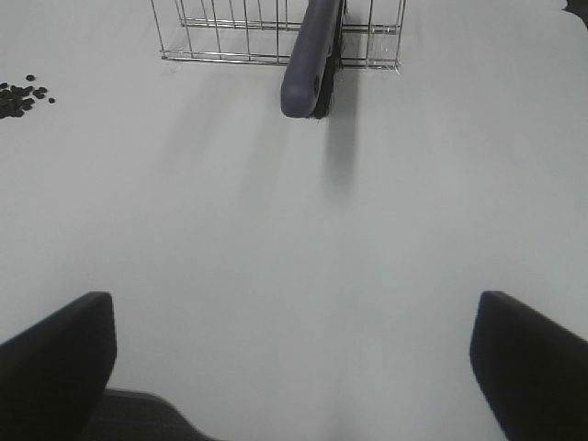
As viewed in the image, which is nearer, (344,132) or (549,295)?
(549,295)

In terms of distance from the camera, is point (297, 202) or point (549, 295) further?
point (297, 202)

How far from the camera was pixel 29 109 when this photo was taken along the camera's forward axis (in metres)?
0.518

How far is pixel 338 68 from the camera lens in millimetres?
564

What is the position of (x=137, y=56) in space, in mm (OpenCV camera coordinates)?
(-197, -186, 581)

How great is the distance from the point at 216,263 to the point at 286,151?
14.7 centimetres

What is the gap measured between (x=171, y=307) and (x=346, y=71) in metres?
0.352

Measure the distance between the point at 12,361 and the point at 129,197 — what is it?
376 millimetres

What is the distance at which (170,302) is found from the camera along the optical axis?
372 millimetres

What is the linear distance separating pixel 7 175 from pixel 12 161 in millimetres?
19

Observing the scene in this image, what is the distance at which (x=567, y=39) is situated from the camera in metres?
0.599

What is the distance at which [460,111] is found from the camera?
20.25 inches

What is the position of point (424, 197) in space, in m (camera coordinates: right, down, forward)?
(0.124, -0.006, 0.437)

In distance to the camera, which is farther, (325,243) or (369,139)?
(369,139)

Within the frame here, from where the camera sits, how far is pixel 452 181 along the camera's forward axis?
450 millimetres

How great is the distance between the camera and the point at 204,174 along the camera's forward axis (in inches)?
18.03

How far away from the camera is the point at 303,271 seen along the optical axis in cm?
38.9
